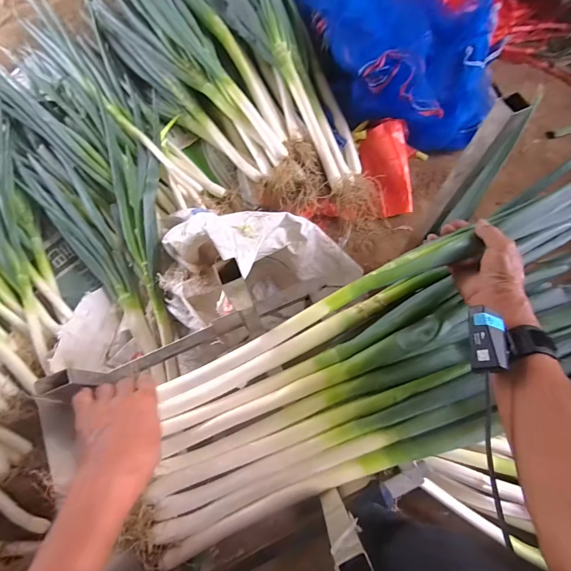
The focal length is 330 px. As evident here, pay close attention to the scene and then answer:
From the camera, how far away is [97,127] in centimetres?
83.9

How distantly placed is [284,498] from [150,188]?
69.3 cm

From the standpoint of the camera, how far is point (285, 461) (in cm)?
48.0

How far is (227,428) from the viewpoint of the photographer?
0.500 m

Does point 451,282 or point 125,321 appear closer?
point 451,282

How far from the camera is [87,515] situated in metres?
0.286

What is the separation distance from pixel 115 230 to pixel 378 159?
2.212ft

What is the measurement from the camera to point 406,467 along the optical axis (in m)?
0.486

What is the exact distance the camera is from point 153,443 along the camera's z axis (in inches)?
13.94

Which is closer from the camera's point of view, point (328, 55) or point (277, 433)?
point (277, 433)

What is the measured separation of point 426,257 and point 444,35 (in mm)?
682

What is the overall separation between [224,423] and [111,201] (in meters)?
0.623

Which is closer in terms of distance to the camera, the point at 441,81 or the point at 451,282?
the point at 451,282

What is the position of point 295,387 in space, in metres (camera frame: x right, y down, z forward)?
(0.016, 0.155, 0.509)

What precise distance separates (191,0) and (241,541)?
1306 millimetres

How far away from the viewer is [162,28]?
87.9cm

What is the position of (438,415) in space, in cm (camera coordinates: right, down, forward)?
(21.0, 17.8, 45.9)

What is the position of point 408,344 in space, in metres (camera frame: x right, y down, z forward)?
(0.179, 0.085, 0.488)

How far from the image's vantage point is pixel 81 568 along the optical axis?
269 millimetres

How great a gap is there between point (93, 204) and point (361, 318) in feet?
2.322

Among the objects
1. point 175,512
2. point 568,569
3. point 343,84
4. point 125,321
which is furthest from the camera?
point 343,84

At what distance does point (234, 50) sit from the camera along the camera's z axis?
0.886 m

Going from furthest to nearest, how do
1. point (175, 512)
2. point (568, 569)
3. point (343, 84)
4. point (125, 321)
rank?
point (343, 84) → point (125, 321) → point (175, 512) → point (568, 569)
